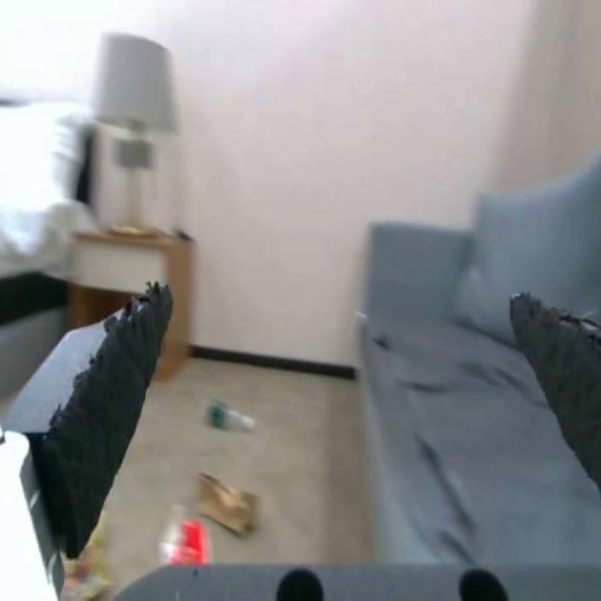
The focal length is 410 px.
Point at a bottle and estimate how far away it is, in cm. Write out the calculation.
Position in the image: (219, 416)
Opposite edges: (206, 410), (252, 428)
Size in pixels = √((252 - 206)² + (428 - 410)²) = 49 px
Real size ≈ 17.0 cm
Depth = focal length × real size / size in pixels = 410 × 17.0 / 49 = 142.2 cm
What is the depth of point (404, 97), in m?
1.829
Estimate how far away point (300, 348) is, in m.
1.996
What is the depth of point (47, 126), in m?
1.771
